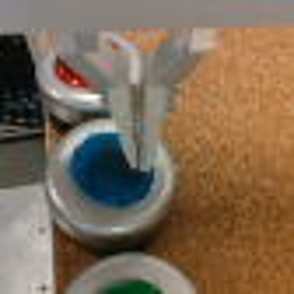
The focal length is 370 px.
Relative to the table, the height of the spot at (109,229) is 3.5 cm.
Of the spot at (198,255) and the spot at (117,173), the spot at (117,173) is higher.
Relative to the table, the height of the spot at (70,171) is 4.4 cm.
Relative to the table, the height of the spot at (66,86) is 3.9 cm.
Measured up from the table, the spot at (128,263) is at 3.5 cm.
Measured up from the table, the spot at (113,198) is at 4.3 cm.
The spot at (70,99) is 3.6 cm above the table.
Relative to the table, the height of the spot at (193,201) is 0.0 cm.
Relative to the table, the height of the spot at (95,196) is 4.3 cm.
